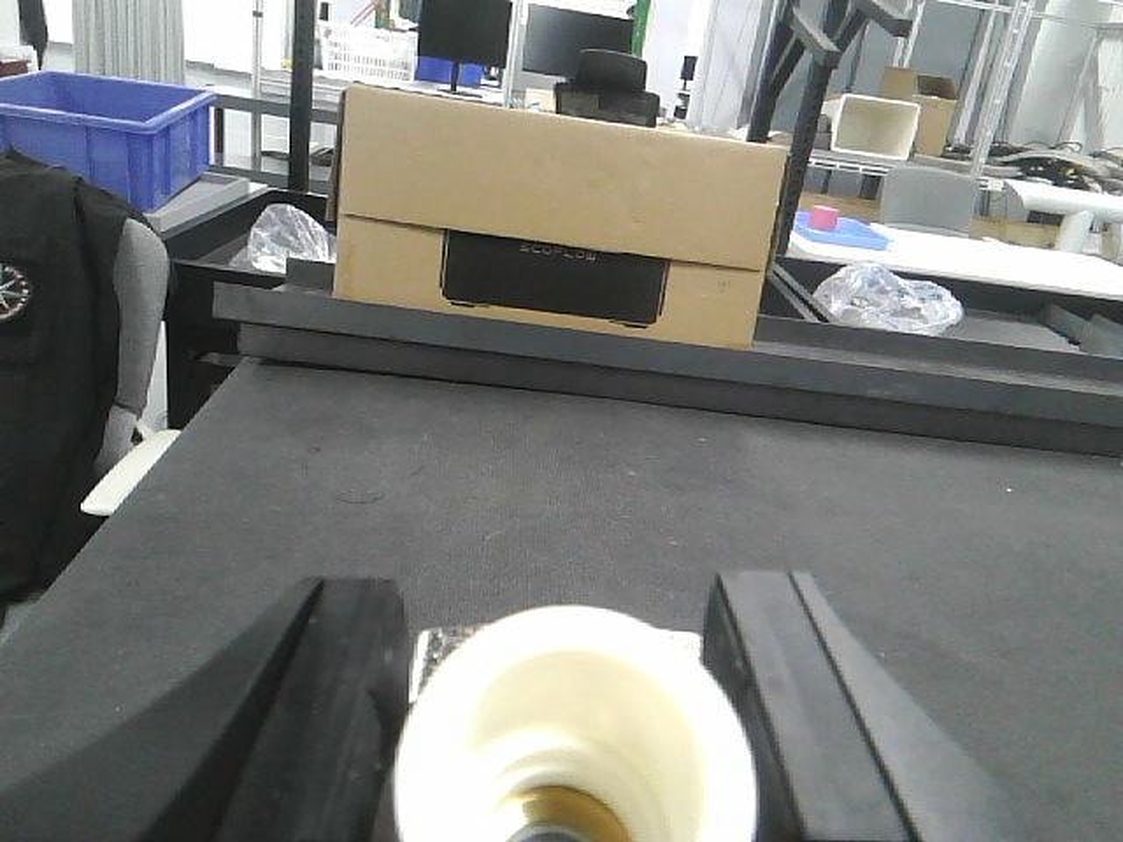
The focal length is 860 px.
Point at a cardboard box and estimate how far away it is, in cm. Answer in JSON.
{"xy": [558, 211], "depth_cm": 89.5}
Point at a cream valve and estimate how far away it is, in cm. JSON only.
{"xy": [576, 746], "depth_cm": 9.5}
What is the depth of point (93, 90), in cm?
159.2
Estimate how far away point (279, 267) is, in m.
1.300
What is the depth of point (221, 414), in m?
0.813
